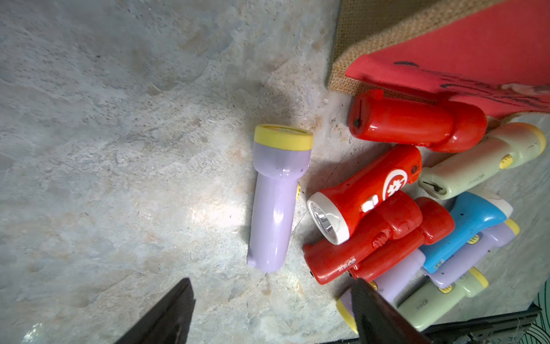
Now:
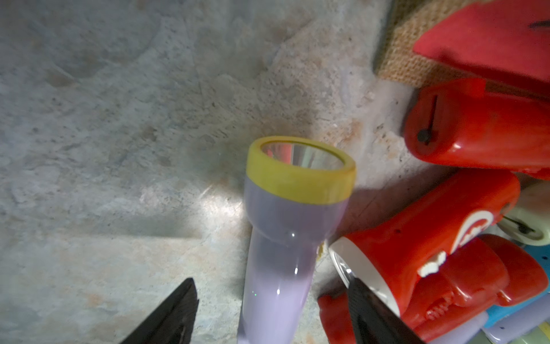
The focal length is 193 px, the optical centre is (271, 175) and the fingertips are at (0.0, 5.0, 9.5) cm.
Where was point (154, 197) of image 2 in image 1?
[196, 162]
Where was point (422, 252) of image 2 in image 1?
[363, 195]
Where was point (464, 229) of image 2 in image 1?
[388, 181]
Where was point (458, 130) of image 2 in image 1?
[371, 117]
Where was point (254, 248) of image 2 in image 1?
[257, 188]
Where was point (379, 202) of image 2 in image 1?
[339, 171]
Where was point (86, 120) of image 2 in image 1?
[163, 114]
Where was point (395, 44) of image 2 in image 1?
[334, 72]
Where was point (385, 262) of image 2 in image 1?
[341, 202]
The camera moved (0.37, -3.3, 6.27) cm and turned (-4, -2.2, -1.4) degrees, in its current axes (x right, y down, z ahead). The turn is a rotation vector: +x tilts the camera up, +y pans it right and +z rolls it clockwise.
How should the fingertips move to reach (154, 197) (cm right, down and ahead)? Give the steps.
In image 1: (196, 162)
Lens distortion: small
Corrected for the turn = (196, 162) rotated by (4, 2.2, 1.4) degrees = (204, 147)
Shift in x = 204 − 154 = 50 px
Pixels from centre = 204 − 271 = -67 px
Depth = (focal length × move right − pixels from centre × move ahead) ÷ shift = (193 × 0.37 − (-67) × 6.27) ÷ 50 = (71.41 − (-420.09)) ÷ 50 = 491.5 ÷ 50 = 9.8 cm
Right of the camera = (x − centre x) × depth ÷ focal length = (154 − 271) × 9.8 ÷ 193 = -5.9 cm
Down from the camera = (y − centre y) × depth ÷ focal length = (197 − 175) × 9.8 ÷ 193 = 1.1 cm
Offset = (right, down, depth) − fingertips = (-5.9, 1.1, 9.8) − (0.0, 5.0, 9.5) = (-5.9, -3.9, 0.3) cm
If I closed now, would that point be between the fingertips? no
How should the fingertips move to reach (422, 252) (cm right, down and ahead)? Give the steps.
In image 1: (363, 195)
Lens distortion: small
Corrected for the turn = (363, 195) rotated by (4, 2.2, 1.4) degrees = (371, 184)
Shift in y = 184 − 252 = -68 px
Pixels from centre = 184 − 175 = 9 px
Depth = (focal length × move down − pixels from centre × move ahead) ÷ shift = (193 × (-3.3) − 9 × 6.27) ÷ (-68) = (-636.9 − 56.43) ÷ (-68) = -693.33 ÷ (-68) = 10.2 cm
Right of the camera ≈ 8.0 cm
Down from the camera ≈ 3.8 cm
Offset = (right, down, depth) − fingertips = (8.0, 3.8, 10.2) − (0.0, 5.0, 9.5) = (8.0, -1.2, 0.7) cm
If I closed now, would that point be between the fingertips? no
